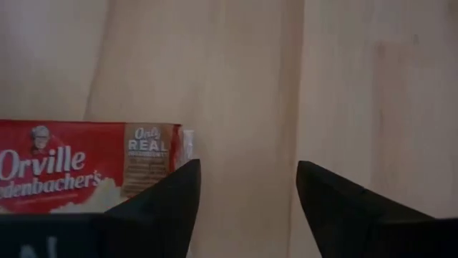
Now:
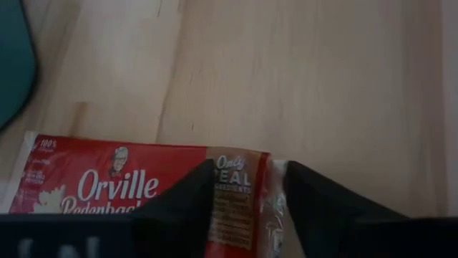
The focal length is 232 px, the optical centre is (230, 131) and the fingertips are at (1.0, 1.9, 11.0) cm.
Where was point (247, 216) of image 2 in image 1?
[165, 174]
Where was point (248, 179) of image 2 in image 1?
[164, 146]
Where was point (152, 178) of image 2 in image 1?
[78, 152]
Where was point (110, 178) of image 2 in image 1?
[33, 156]
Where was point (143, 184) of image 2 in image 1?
[70, 158]
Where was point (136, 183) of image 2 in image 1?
[62, 158]
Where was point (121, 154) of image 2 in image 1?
[41, 133]
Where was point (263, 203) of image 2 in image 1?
[177, 161]
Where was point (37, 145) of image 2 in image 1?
out of view
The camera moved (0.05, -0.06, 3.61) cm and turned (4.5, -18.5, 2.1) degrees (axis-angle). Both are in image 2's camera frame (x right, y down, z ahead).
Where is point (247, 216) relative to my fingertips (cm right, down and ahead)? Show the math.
Match in image 1: (165, 174)
Lens distortion: small
Corrected for the turn = (165, 174) rotated by (-4.5, 18.5, -2.1) degrees = (243, 192)
Parallax in y = 192 − 216 = -24 px
Pixels from centre = 192 − 131 = 61 px
Depth = (focal length × move down − pixels from centre × move ahead) ÷ parallax = (232 × (-0.06) − 61 × 3.61) ÷ (-24) = (-13.92 − 220.21) ÷ (-24) = -234.13 ÷ (-24) = 9.8 cm
Right of the camera = (x − centre x) × depth ÷ focal length = (247 − 230) × 9.8 ÷ 232 = 0.7 cm
Down from the camera = (y − centre y) × depth ÷ focal length = (216 − 131) × 9.8 ÷ 232 = 3.6 cm
From the fingertips = (right, down, depth) − fingertips = (0.7, 3.6, 9.8) − (1.0, 1.9, 11.0) = (-0.3, 1.7, -1.2) cm
Between the fingers? maybe
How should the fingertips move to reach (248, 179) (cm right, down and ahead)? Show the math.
Match in image 1: (164, 146)
Lens distortion: small
Corrected for the turn = (164, 146) rotated by (-4.5, 18.5, -2.1) degrees = (241, 165)
Parallax in y = 165 − 179 = -14 px
Pixels from centre = 165 − 131 = 34 px
Depth = (focal length × move down − pixels from centre × move ahead) ÷ parallax = (232 × (-0.06) − 34 × 3.61) ÷ (-14) = (-13.92 − 122.74) ÷ (-14) = -136.66 ÷ (-14) = 9.8 cm
Right of the camera = (x − centre x) × depth ÷ focal length = (248 − 230) × 9.8 ÷ 232 = 0.8 cm
Down from the camera = (y − centre y) × depth ÷ focal length = (179 − 131) × 9.8 ÷ 232 = 2.0 cm
From the fingertips = (right, down, depth) − fingertips = (0.8, 2.0, 9.8) − (1.0, 1.9, 11.0) = (-0.2, 0.1, -1.2) cm
Between the fingers? yes
